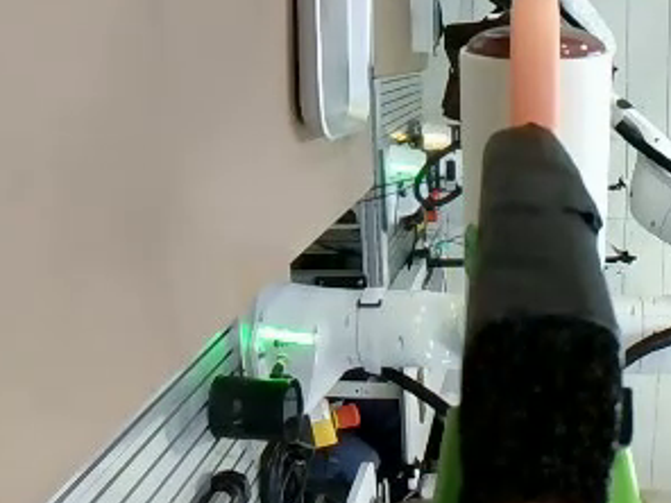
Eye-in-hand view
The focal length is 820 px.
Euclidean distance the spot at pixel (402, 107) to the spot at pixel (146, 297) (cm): 232.3
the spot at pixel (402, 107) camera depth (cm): 276.4
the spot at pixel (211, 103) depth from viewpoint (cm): 62.7
